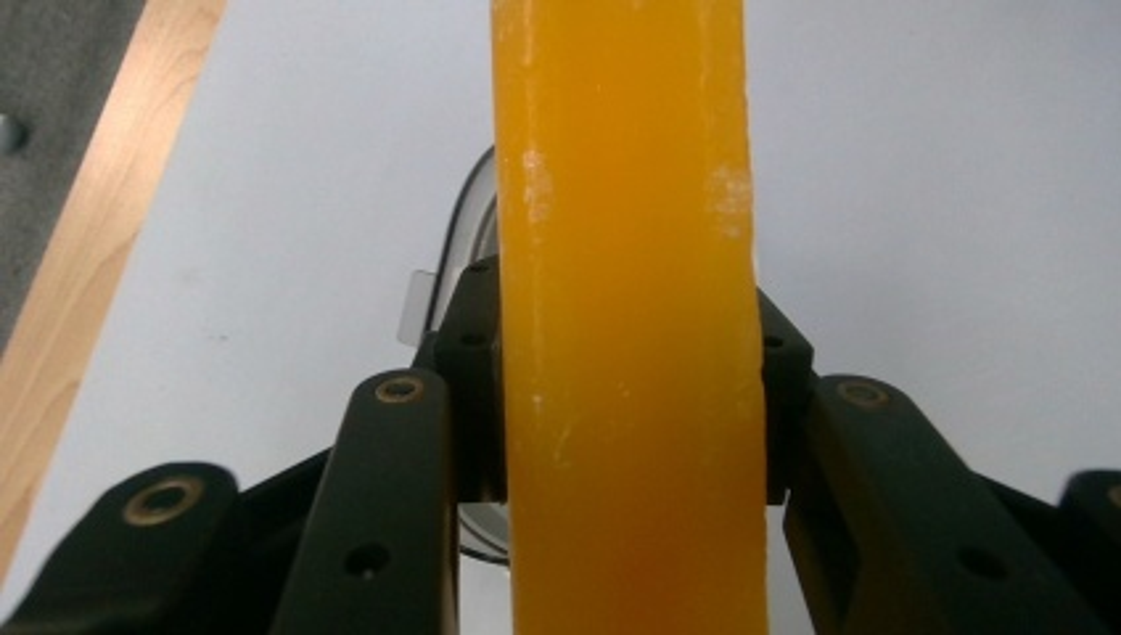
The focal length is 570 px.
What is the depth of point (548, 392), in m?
0.07
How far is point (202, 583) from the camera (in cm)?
5.3
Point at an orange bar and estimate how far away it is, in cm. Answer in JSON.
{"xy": [633, 339], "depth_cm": 7.5}
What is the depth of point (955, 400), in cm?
18.9
